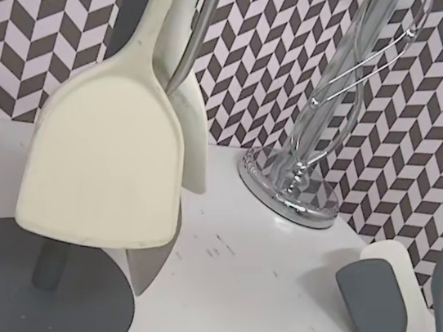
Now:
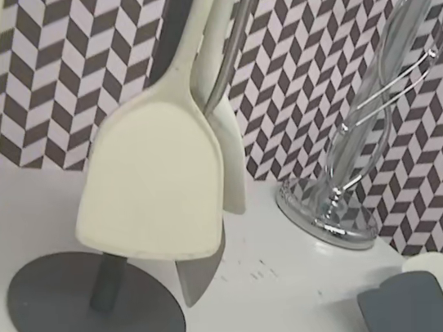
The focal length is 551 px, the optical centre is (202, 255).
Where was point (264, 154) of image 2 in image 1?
[229, 117]
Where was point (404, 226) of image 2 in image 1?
[364, 204]
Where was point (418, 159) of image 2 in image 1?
[385, 138]
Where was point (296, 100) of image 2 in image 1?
[267, 63]
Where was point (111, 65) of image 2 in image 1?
[70, 9]
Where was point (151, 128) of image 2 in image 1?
[107, 105]
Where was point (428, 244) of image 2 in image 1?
[386, 226]
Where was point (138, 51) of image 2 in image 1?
out of view
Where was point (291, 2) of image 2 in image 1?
out of view
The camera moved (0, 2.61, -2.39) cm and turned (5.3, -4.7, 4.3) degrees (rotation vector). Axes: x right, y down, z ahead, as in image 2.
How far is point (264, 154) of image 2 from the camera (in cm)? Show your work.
Same point in image 1: (229, 117)
Lens distortion: small, but non-square pixels can throw off triangulation
Estimated depth ≈ 78.7 cm
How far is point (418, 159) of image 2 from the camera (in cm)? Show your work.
Same point in image 1: (385, 138)
Lens distortion: small, but non-square pixels can throw off triangulation
Estimated depth ≈ 81.3 cm
